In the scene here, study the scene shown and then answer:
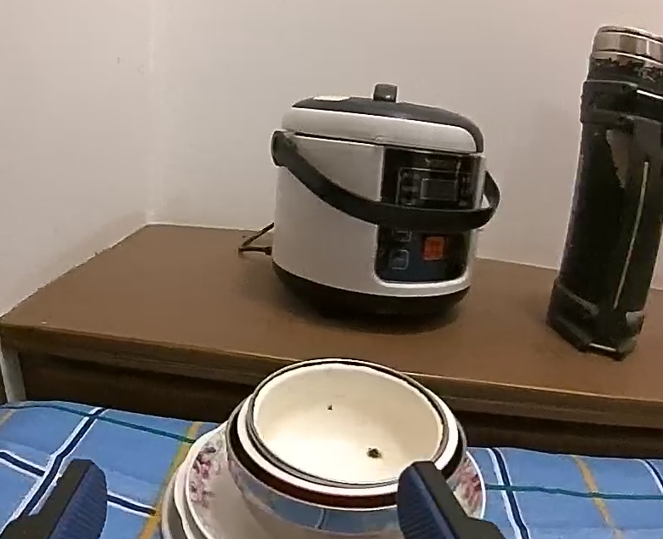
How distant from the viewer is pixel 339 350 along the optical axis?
1.423 ft

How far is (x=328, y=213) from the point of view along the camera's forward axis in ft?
1.484

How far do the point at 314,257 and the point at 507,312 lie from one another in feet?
0.807

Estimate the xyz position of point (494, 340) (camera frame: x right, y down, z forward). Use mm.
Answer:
(162, 66, 496)

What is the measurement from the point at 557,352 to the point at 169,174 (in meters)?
0.597

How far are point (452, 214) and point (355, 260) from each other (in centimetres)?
9.7

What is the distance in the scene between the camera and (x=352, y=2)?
2.265 ft

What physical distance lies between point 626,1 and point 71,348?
90.6cm

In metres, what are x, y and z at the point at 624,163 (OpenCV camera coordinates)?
(0.282, -0.107, 0.439)

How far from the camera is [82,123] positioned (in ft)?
1.754

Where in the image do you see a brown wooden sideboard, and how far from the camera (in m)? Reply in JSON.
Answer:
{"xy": [157, 289], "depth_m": 0.525}

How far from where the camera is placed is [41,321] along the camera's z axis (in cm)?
42.1

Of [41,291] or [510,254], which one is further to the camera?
[510,254]

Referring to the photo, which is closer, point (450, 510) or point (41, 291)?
point (450, 510)

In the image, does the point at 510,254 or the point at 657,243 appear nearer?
the point at 657,243

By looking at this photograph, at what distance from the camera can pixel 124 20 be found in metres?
0.597

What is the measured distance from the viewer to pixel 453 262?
19.01 inches

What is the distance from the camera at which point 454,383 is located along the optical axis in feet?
1.339
